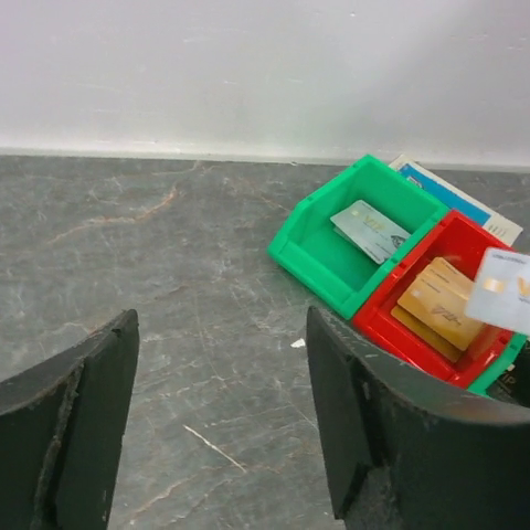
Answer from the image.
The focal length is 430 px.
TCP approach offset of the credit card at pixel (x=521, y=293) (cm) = 8.1
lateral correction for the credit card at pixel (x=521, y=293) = right
